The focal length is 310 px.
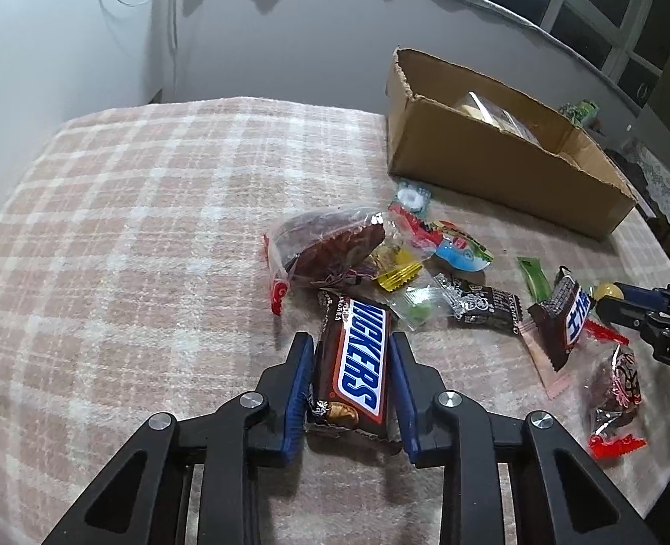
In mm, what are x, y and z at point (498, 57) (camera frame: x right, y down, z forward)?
(405, -542, 558)

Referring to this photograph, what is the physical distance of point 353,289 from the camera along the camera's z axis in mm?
146

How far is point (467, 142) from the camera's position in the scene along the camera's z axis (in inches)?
7.08

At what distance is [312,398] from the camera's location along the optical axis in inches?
3.89

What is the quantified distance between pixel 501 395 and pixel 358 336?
82 mm

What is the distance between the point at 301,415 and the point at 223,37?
0.699m

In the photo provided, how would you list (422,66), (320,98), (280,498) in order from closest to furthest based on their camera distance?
(280,498), (422,66), (320,98)

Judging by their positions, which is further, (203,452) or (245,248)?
(245,248)

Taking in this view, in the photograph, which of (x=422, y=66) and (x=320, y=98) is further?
(x=320, y=98)

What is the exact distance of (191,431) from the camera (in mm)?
69

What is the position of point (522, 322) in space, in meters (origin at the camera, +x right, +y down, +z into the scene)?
(0.106, 0.029, 0.151)

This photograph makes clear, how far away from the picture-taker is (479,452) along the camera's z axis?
58mm

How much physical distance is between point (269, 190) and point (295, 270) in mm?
80

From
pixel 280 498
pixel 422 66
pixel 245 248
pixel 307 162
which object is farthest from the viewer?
pixel 422 66

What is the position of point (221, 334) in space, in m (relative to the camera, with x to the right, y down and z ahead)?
(-0.050, 0.027, 0.126)

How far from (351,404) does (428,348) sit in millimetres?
59

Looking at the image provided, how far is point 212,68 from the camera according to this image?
53.4 cm

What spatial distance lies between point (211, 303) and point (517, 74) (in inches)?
35.21

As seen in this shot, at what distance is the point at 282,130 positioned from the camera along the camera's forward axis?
0.229 meters

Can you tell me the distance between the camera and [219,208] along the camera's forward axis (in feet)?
0.558

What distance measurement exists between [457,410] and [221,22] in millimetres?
719

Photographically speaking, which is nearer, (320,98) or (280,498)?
(280,498)

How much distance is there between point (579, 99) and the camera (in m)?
0.639
